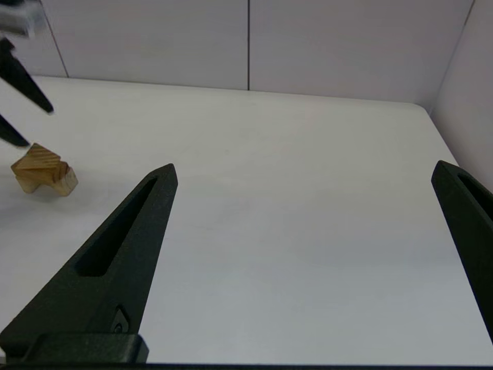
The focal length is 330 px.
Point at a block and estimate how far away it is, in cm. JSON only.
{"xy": [43, 172], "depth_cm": 41.4}
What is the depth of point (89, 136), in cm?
55.2
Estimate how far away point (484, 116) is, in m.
0.522
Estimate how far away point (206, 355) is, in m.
0.290
